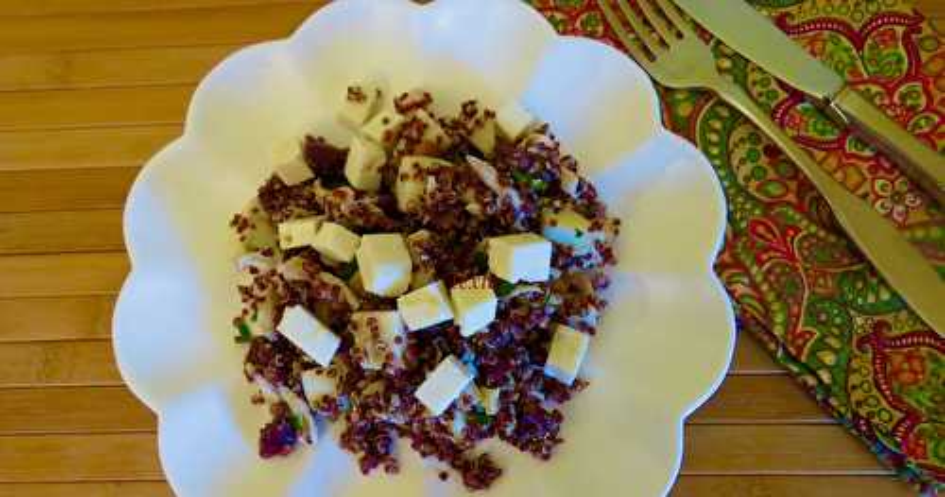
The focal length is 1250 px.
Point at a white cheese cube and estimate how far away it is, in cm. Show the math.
Pixel: (520, 257)
Edge pixels: (488, 254), (550, 261)
Span in pixels = sqrt((550 - 488)**2 + (261 - 254)**2) = 62 px
Actual span ~ 2.1 cm
Depth = focal length * actual span / span in pixels = 1250 * 2.1 / 62 = 42.3 cm
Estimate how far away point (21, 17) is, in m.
0.557
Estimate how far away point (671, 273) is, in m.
0.443
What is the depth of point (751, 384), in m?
0.463
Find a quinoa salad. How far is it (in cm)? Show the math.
Pixel: (420, 284)
Edge pixels: (284, 454), (545, 125)
Span in pixels = sqrt((545 - 284)**2 + (454 - 125)**2) = 420 px
Actual span ~ 14.4 cm
Depth = focal length * actual span / span in pixels = 1250 * 14.4 / 420 = 42.9 cm
